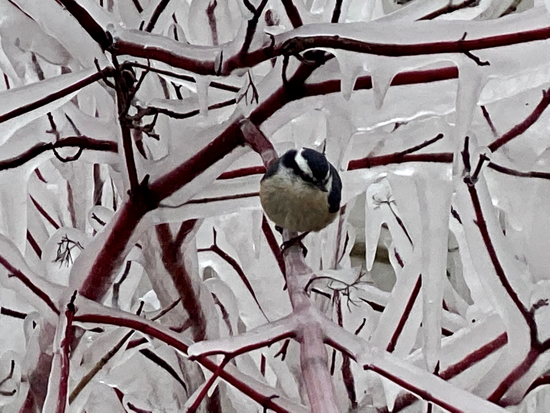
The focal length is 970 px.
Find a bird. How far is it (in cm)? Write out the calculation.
Location: (301, 190)
Opposite edges: (297, 150), (305, 231)
Span in the image = √((305 − 297)² + (231 − 150)²) = 81 px
Physical span ≈ 5.3 cm
Depth = focal length × physical span / span in the image = 970 × 5.3 / 81 = 63.5 cm
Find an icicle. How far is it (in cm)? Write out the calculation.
Location: (434, 253)
Opposite edges: (431, 370), (436, 165)
Span in the image = √((436 − 431)² + (370 − 165)²) = 205 px
Physical span ≈ 15.5 cm
Depth = focal length × physical span / span in the image = 970 × 15.5 / 205 = 73.3 cm
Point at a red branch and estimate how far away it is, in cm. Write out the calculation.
Location: (175, 183)
Opposite edges: (81, 287), (315, 64)
Span in the image = √((315 − 81)² + (287 − 64)²) = 323 px
Physical span ≈ 23.9 cm
Depth = focal length × physical span / span in the image = 970 × 23.9 / 323 = 71.8 cm
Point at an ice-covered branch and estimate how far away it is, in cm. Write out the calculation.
Location: (182, 274)
Opposite edges: (166, 224), (200, 339)
Span in the image = √((200 − 166)² + (339 − 224)²) = 120 px
Physical span ≈ 10.3 cm
Depth = focal length × physical span / span in the image = 970 × 10.3 / 120 = 83.3 cm
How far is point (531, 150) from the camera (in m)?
0.792
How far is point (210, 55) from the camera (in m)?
0.676
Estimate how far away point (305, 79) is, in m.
0.689
